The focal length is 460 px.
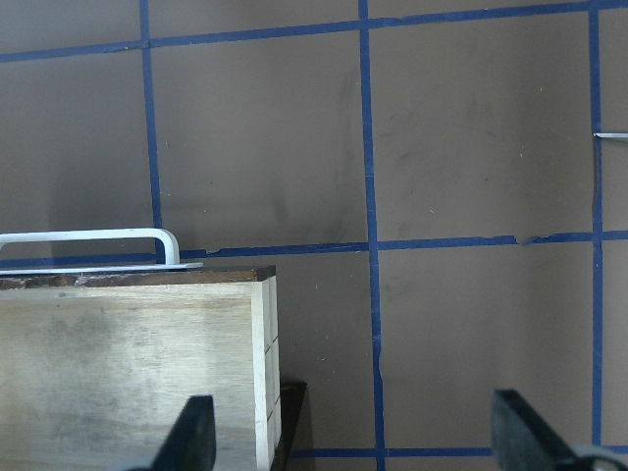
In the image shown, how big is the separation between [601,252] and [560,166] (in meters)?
0.10

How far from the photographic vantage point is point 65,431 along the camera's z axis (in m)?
0.41

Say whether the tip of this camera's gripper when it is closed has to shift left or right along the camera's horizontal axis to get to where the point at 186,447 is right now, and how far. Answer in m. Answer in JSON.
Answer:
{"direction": "left", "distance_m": 0.045}

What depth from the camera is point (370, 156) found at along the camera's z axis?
49.7 cm

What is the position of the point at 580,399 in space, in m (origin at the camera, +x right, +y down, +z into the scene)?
(0.293, 0.179, 0.500)

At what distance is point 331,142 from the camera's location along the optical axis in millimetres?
499

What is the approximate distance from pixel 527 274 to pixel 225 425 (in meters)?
0.35

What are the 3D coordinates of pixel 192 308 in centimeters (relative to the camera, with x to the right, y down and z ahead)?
(-10.8, 6.3, 40.1)

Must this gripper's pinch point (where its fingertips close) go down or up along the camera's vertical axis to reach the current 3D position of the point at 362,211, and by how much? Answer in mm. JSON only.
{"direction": "up", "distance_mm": 86}

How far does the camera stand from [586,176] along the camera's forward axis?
481 mm

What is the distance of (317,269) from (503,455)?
0.38 m

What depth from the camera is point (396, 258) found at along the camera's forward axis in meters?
0.50

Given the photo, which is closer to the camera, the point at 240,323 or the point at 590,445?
the point at 240,323

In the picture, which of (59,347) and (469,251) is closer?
(59,347)

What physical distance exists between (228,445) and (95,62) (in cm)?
43.3

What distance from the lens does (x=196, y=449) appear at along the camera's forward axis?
0.405ft

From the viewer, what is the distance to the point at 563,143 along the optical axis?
480mm

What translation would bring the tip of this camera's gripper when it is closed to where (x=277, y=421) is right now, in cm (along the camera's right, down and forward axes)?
(-4.5, 9.9, 22.7)

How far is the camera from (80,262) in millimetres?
534

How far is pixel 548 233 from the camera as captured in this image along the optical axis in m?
0.49

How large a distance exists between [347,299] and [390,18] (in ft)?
1.01

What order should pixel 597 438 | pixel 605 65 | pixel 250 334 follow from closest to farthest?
1. pixel 250 334
2. pixel 605 65
3. pixel 597 438

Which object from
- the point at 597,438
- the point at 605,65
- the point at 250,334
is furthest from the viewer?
the point at 597,438

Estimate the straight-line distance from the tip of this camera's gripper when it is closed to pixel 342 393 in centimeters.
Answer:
38.2

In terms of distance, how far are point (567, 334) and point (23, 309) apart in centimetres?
55.1

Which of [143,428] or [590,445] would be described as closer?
[143,428]

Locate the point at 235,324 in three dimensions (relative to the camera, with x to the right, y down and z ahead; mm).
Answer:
(-70, 76, 398)
